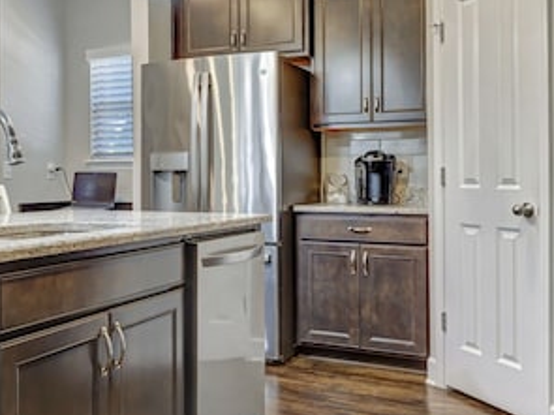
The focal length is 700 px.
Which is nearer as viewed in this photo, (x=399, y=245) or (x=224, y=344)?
(x=224, y=344)

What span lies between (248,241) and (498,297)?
1298 mm

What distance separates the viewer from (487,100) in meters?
3.34

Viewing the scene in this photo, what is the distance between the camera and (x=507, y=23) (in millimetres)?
3215

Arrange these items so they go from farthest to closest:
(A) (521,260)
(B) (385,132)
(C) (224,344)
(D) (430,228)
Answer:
1. (B) (385,132)
2. (D) (430,228)
3. (A) (521,260)
4. (C) (224,344)

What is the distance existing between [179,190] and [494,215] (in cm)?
184

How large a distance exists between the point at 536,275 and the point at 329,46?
1.95 metres

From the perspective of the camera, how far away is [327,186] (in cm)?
470

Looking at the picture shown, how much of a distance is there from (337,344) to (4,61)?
3.04 m

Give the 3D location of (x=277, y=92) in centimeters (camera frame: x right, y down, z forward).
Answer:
(-1, -65, 403)

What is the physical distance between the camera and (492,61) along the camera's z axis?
3.31m

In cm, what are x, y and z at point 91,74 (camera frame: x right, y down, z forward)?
(-148, -106, 548)

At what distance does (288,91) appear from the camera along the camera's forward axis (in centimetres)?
417

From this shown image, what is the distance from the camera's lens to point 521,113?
3.15m

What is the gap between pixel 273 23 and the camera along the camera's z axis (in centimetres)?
443

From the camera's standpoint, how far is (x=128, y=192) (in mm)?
5343

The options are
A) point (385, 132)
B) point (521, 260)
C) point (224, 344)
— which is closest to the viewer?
point (224, 344)

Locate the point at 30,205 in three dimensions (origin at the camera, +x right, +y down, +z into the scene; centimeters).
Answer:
(-188, -2, 521)

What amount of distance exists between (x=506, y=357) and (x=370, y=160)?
1.52m

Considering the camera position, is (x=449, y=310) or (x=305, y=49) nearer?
(x=449, y=310)

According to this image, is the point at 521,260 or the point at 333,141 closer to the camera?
the point at 521,260

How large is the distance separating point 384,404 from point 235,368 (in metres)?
1.08

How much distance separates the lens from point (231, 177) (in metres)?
4.13
